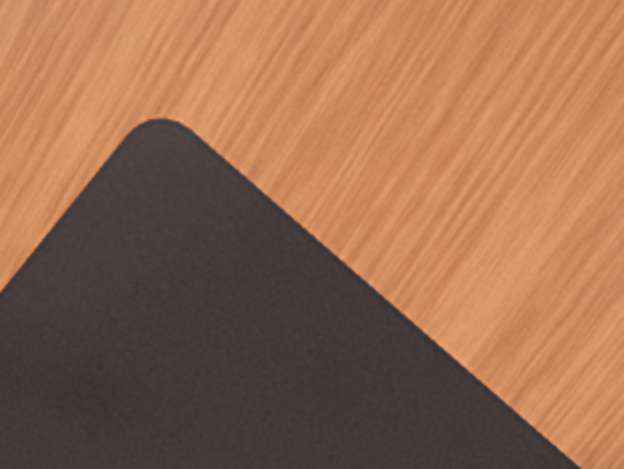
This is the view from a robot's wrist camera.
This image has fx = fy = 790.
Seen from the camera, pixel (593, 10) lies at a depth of nineteen centimetres.
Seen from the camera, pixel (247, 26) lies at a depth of eighteen centimetres.
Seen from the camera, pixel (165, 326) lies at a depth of nineteen centimetres.
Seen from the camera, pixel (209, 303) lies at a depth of nineteen centimetres.
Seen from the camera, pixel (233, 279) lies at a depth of nineteen centimetres.
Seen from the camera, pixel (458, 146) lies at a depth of nineteen centimetres.
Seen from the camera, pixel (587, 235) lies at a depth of nineteen centimetres.
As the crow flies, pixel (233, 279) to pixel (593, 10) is ten centimetres.
